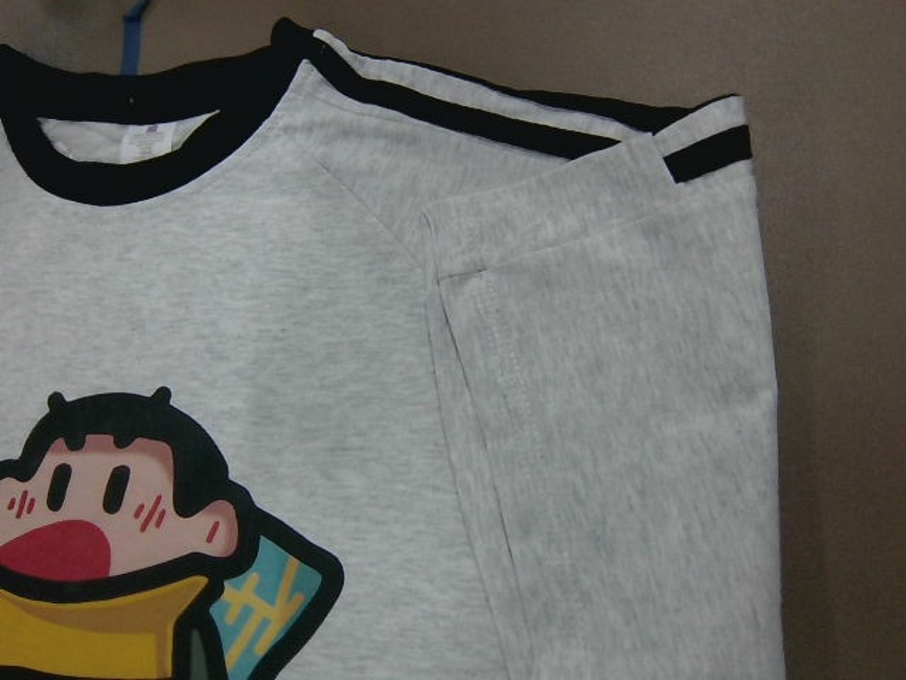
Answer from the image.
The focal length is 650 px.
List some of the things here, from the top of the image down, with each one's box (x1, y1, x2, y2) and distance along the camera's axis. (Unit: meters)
1. blue strap: [120, 0, 151, 75], 0.337 m
2. light gray t-shirt: [0, 24, 783, 680], 0.265 m

